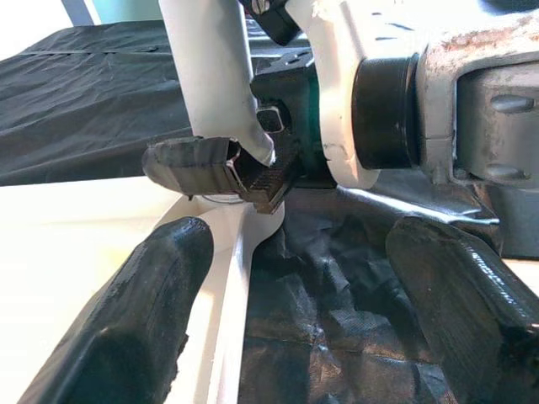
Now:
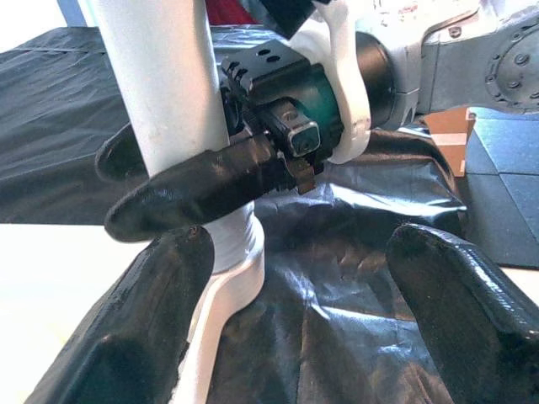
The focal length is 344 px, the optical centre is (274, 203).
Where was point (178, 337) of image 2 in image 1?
on the gripper
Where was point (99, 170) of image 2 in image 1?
moved
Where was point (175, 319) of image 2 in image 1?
on the gripper
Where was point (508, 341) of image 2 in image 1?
on the gripper
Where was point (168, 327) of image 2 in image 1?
on the gripper
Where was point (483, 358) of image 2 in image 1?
on the gripper
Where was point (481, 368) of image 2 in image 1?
on the gripper
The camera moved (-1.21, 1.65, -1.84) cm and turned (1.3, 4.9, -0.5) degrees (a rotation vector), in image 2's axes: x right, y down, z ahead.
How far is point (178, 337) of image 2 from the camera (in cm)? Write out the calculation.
In image 1: it moves with the camera, so can't triangulate
Depth by eye ≈ 7.7 cm
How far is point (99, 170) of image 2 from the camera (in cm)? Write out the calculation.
In image 1: it moved, so can't triangulate
Depth by eye ≈ 15.6 cm
